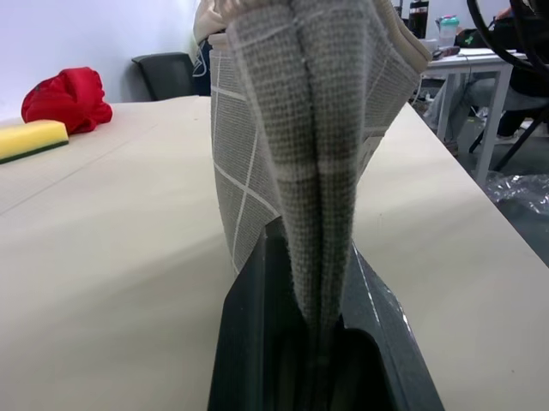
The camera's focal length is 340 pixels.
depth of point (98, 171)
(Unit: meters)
It's 0.369 meters away.
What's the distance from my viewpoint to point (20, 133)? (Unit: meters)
That's 0.460 meters.
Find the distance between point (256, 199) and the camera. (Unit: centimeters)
Point (256, 199) sits about 11.4 centimeters away.
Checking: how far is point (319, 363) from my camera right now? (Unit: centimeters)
Maybe 6.2 centimeters.
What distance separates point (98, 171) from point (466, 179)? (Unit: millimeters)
Around 366 millimeters.
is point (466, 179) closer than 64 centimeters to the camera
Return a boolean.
True
